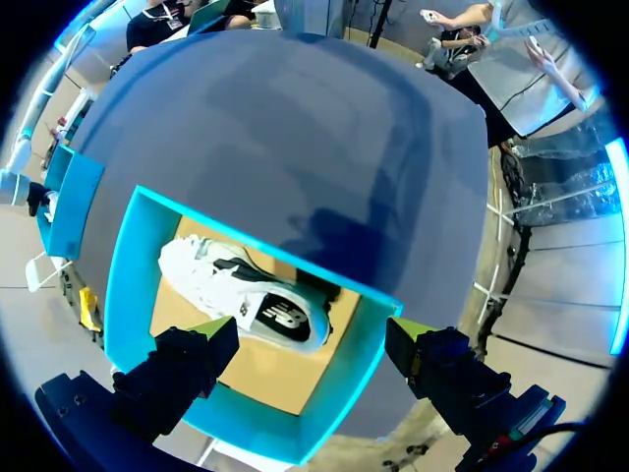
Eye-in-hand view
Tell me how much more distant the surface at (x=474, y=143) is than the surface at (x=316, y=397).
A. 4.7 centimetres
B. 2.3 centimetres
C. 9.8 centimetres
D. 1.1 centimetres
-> C
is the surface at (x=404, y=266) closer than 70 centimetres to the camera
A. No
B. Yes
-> B
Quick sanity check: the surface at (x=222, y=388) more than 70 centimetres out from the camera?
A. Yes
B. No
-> B
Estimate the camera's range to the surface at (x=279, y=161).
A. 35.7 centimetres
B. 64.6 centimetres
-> A
